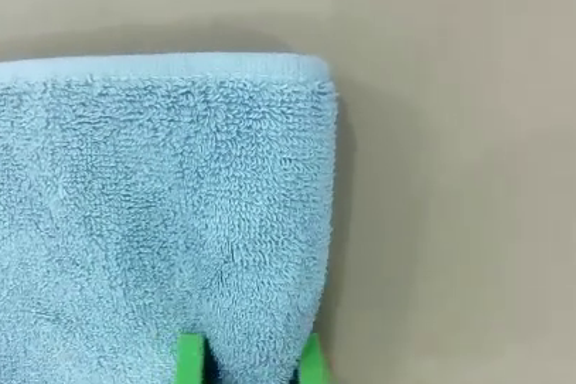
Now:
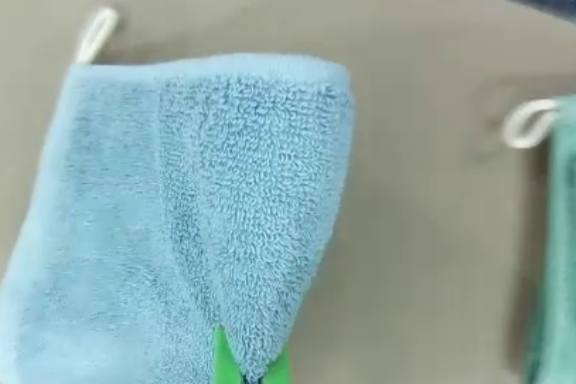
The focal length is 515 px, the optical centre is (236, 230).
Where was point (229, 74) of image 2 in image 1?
moved
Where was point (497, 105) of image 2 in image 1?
out of view
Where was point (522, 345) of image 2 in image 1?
out of view
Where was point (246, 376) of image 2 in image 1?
moved
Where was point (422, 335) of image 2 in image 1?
out of view
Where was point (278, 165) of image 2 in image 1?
moved
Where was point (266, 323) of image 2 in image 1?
moved
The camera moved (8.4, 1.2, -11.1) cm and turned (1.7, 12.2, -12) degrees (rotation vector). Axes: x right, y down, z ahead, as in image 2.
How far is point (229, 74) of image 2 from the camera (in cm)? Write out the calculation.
Match in image 1: it moved, so can't triangulate
Estimated depth ~ 13.2 cm
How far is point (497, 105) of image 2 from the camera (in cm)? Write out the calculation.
Match in image 1: out of view, so can't triangulate
Estimated depth ~ 23.5 cm
